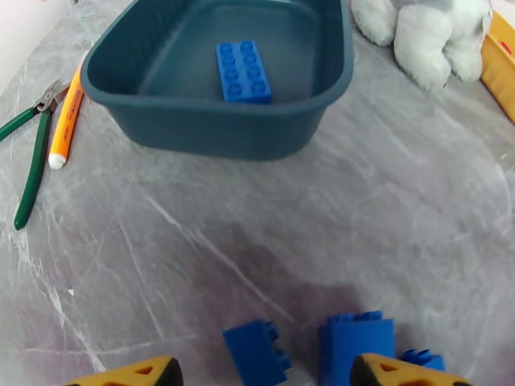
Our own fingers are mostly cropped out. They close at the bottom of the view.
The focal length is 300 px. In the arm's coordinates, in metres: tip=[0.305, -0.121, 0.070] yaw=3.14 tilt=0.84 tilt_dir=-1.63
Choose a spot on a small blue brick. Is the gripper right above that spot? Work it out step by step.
Small blue brick: at (257, 353)
Spot straight below the gripper: (267, 360)
Gap right in the image ~ -0.004 m
Gap up in the image ~ 0.003 m
Image right, in the arm's axes = (cos(yaw), sin(yaw)) = (cos(3.14), sin(3.14)) = (-1.000, 0.002)
Image up, in the arm's axes = (-sin(yaw), cos(yaw)) = (-0.002, -1.000)
Move = gap right * image right + gap up * image up = -0.004 * (-1.000, 0.002) + 0.003 * (-0.002, -1.000) = (0.004, -0.003) m
New position = tip + move = (0.305, -0.121) + (0.004, -0.003) = (0.309, -0.124) m
Length of the move = sqrt(0.004**2 + (-0.003)**2) = 0.005 m
Lined up (within 0.02 m)? 0.005 < 0.02, so yes
